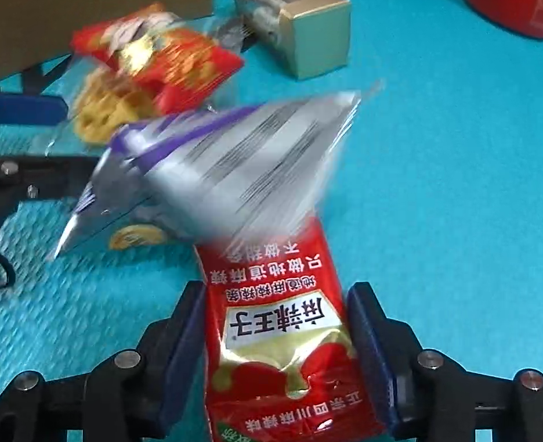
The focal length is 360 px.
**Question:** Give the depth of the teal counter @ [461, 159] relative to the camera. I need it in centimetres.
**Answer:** ~15.5 centimetres

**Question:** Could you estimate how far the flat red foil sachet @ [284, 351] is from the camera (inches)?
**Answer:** ~4.2 inches

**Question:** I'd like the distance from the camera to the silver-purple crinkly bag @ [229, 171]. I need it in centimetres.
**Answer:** ~9.5 centimetres

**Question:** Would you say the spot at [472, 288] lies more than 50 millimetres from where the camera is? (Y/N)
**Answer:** Y

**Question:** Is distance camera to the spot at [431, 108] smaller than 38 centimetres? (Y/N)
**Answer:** Y

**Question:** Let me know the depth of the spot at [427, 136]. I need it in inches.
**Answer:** ~6.5 inches

